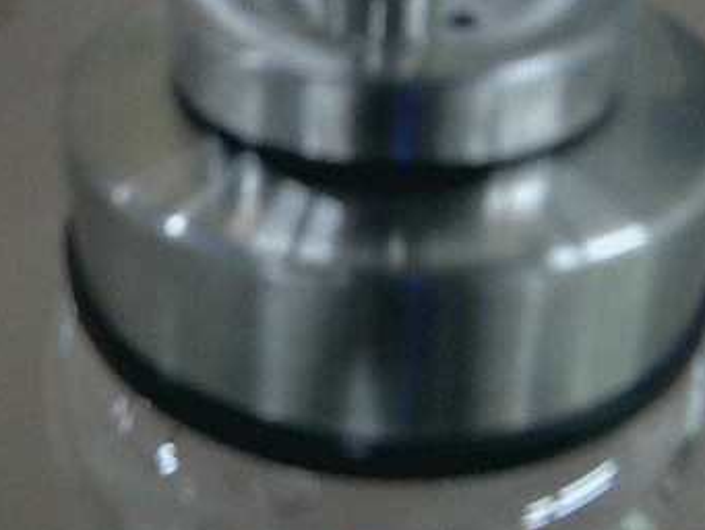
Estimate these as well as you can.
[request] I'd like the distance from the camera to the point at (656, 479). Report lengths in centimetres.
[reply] 31.3 cm.
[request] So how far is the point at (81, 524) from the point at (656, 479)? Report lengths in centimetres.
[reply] About 17.9 cm.
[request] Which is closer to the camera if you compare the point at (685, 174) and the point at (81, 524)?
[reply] Should be the point at (81, 524).
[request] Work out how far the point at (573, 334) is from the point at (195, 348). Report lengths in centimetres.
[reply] My estimate is 12.6 cm.
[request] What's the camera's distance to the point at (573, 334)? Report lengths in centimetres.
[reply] Depth: 32.7 cm.
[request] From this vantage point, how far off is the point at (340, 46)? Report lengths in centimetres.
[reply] Its depth is about 31.6 cm.
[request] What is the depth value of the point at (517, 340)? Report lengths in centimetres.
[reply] About 32.0 cm.
